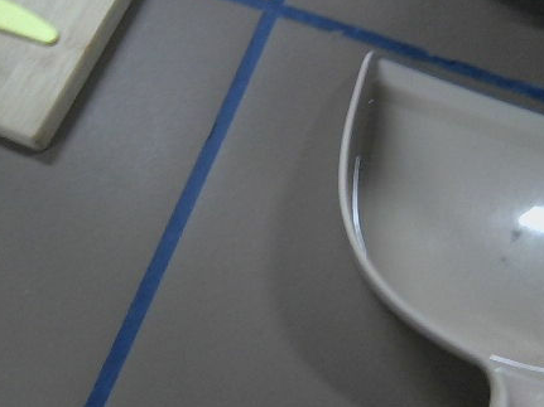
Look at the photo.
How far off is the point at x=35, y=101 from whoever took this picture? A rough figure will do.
344 millimetres
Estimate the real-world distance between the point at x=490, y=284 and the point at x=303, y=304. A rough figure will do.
101 millimetres
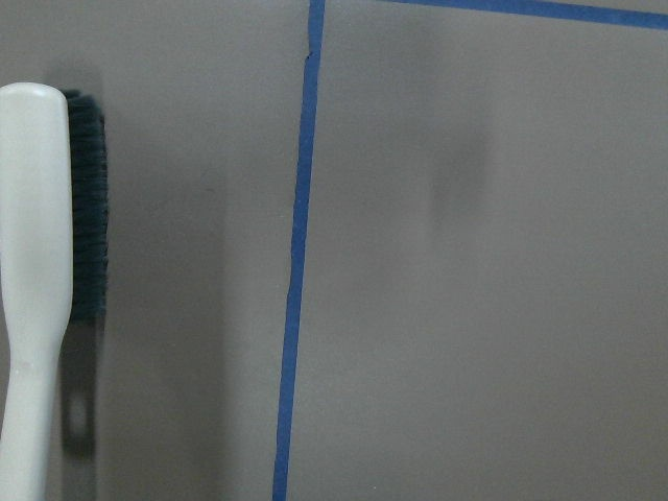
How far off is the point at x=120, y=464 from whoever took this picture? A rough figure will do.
342 millimetres
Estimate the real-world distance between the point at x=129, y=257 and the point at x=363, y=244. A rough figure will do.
161 millimetres
